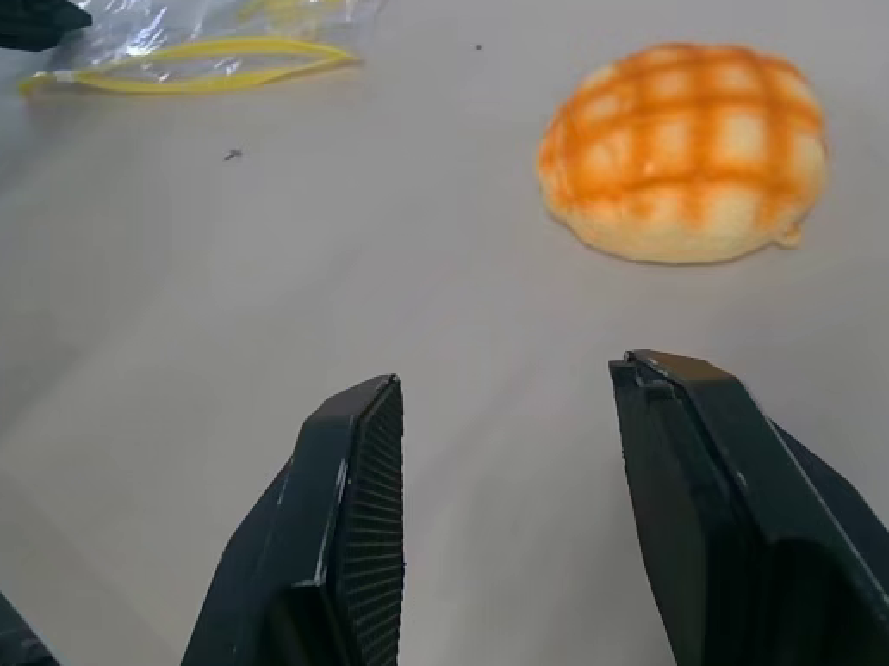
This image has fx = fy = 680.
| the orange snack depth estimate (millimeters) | 196 |
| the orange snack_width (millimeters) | 85 |
